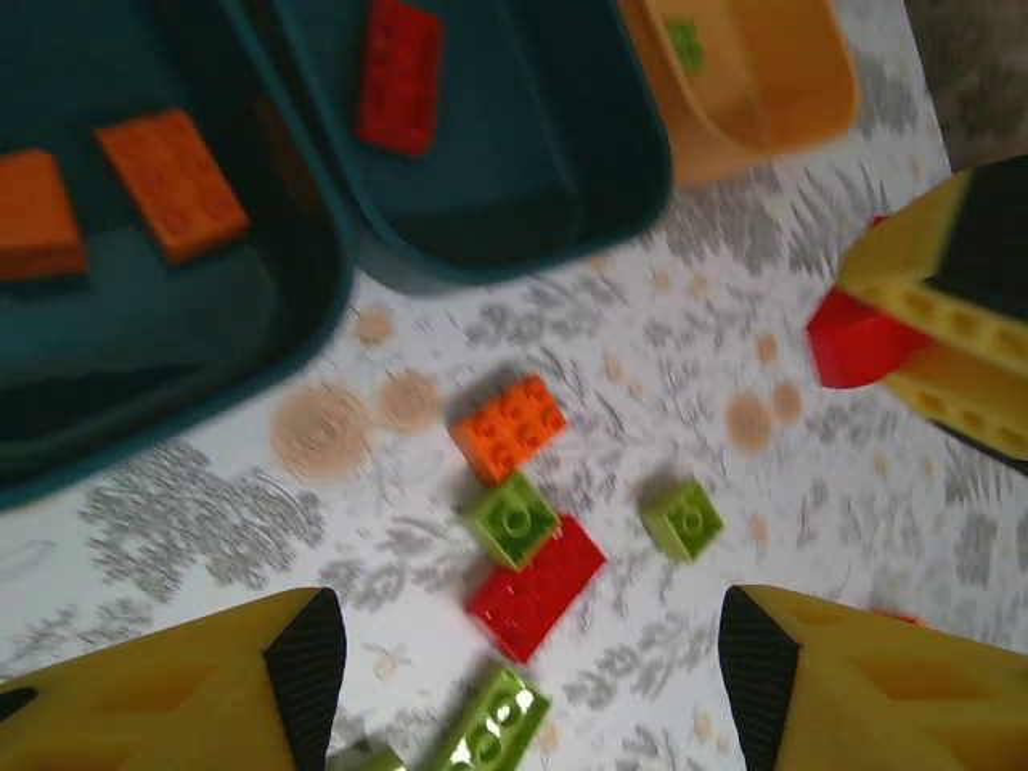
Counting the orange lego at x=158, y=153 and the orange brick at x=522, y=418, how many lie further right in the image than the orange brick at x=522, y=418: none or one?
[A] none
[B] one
[A]
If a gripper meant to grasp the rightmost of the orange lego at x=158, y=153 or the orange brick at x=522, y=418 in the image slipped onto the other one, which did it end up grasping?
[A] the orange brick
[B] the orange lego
[B]
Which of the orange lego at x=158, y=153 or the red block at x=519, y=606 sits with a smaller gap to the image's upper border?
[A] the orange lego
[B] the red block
[A]
